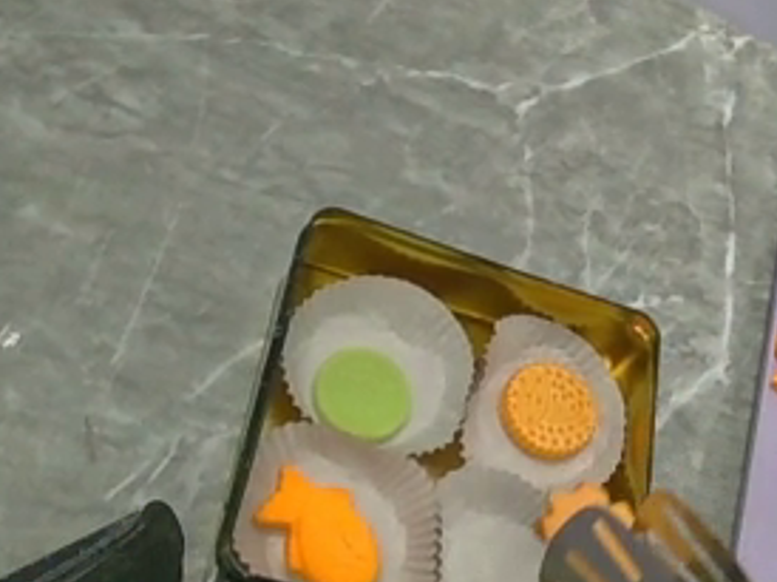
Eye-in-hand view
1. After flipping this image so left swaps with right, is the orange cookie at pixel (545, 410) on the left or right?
left
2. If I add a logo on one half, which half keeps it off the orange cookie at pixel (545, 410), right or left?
left
